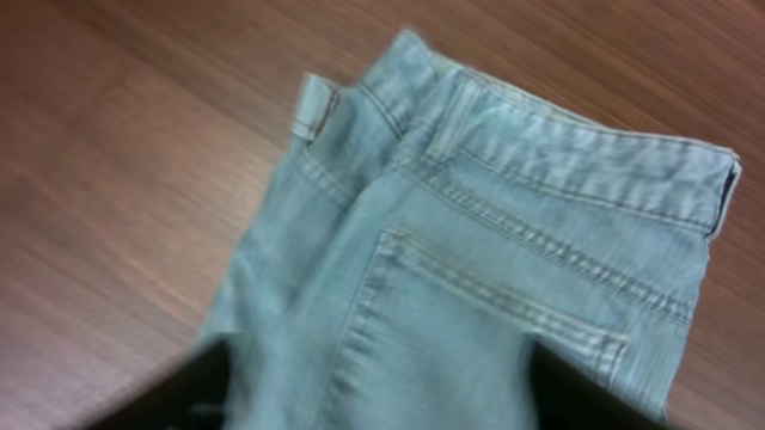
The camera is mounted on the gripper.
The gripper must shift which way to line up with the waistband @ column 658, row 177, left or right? Right.
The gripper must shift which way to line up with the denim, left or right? Right.
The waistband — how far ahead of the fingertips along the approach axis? Around 163mm.
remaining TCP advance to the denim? Around 132mm.
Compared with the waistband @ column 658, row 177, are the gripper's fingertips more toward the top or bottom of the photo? Bottom.
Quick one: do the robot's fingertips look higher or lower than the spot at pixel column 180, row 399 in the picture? Higher.
